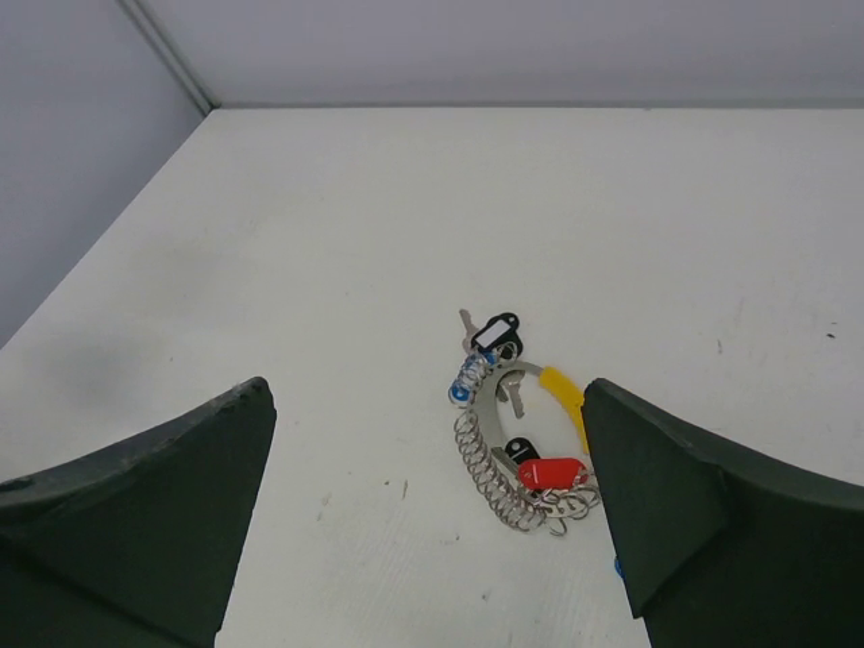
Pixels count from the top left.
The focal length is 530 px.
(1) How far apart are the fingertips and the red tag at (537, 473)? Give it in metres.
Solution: About 0.251 metres straight-line.
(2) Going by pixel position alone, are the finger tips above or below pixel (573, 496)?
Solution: In the 2D image, the finger tips are above pixel (573, 496).
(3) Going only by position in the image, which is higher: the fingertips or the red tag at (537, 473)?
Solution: In the image, the fingertips appear higher than the red tag at (537, 473).
